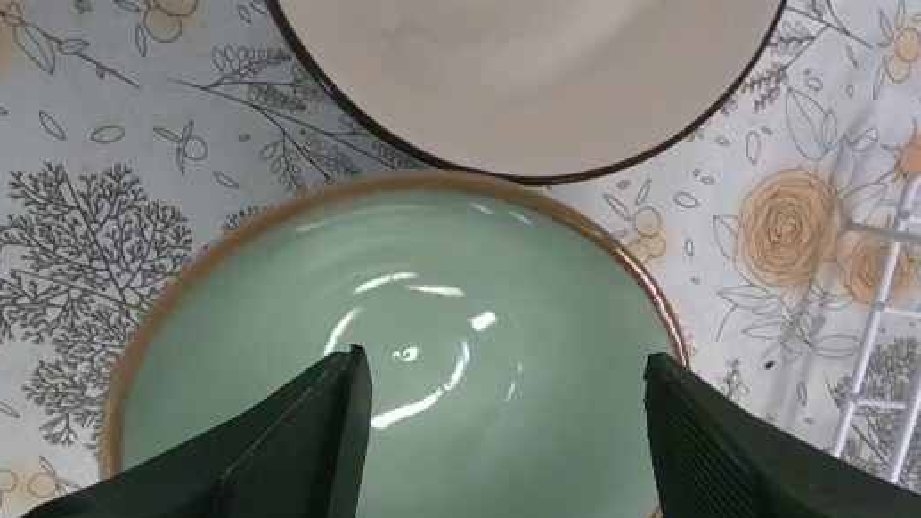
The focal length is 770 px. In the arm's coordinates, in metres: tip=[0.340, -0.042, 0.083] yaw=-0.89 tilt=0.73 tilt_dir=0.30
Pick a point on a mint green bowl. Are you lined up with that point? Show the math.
Mint green bowl: pixel (444, 269)
Going straight down, the gripper lands at: (457, 315)
Gap right in the image ≈ -0.003 m
Gap up in the image ≈ 0.012 m
Image right, in the arm's axes = (cos(yaw), sin(yaw)) = (cos(-0.89), sin(-0.89)) = (0.629, -0.777)
Image up, in the arm's axes = (-sin(yaw), cos(yaw)) = (0.777, 0.629)
Move = gap right × image right + gap up × image up = -0.003 × (0.629, -0.777) + 0.012 × (0.777, 0.629) = (0.007, 0.010) m
Goal = tip + move = (0.340, -0.042) + (0.007, 0.010) = (0.347, -0.032) m
Length of the move = √(0.007² + 0.010²) = 0.012 m
Lined up (within 0.02 m)? 0.012 < 0.02, so yes
